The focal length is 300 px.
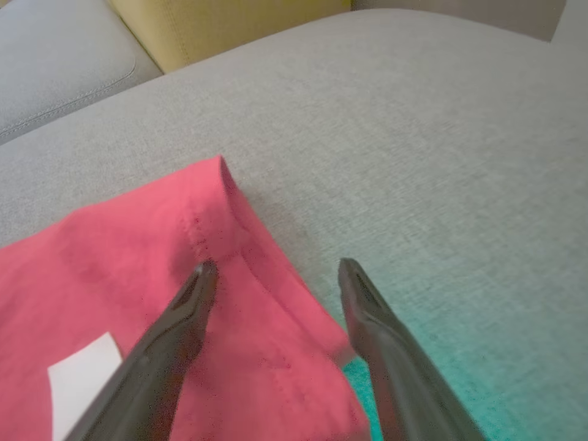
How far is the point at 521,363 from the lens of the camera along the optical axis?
0.315 ft

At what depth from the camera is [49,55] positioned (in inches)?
20.09

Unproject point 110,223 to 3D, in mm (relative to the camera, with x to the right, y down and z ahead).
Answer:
(-76, 1, 119)

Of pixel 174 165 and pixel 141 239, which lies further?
pixel 174 165

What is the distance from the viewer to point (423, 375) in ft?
0.209

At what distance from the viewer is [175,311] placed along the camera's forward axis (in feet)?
0.266

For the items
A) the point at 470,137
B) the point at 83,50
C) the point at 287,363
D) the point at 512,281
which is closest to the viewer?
the point at 287,363

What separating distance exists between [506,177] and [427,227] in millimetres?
50

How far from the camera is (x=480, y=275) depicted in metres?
0.115

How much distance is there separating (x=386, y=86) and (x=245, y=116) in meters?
0.095

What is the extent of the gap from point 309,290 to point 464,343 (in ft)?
0.178

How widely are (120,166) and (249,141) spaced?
0.269 feet

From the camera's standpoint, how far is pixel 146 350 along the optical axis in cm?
6.8

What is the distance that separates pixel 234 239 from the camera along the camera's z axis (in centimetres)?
11.5

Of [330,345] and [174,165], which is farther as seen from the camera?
[174,165]

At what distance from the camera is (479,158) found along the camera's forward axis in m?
0.156

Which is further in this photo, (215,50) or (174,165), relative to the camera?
(215,50)

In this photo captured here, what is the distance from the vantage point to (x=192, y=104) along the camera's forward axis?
0.229 metres

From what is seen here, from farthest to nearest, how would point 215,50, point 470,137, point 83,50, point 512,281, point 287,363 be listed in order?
point 83,50 > point 215,50 > point 470,137 > point 512,281 > point 287,363

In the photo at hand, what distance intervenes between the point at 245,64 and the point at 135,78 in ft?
0.988

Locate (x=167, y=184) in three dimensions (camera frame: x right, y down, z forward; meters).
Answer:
(-0.054, -0.016, 0.128)

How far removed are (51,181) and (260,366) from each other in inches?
7.33

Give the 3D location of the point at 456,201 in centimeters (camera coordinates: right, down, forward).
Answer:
(7.1, -0.8, 13.8)
